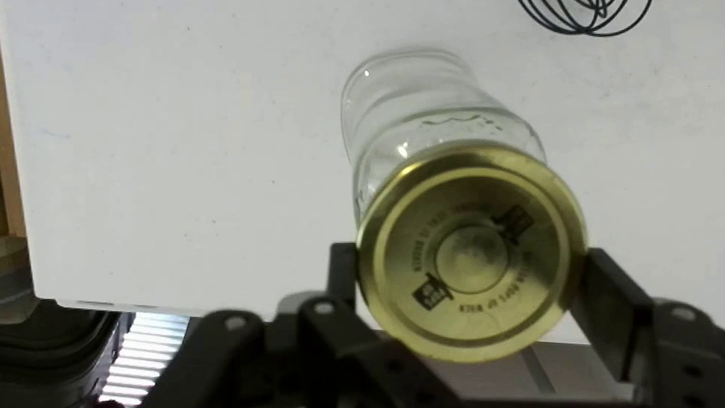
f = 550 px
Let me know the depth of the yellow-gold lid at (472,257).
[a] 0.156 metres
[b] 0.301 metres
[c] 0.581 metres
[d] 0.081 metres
a
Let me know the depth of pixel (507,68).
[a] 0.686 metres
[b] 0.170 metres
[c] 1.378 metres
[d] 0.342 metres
d
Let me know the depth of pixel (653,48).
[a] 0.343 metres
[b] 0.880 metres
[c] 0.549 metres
a
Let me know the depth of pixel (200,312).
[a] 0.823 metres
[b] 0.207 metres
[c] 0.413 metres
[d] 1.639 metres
c
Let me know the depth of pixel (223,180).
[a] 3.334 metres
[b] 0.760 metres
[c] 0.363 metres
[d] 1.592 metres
c
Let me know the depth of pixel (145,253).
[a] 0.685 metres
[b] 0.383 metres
b
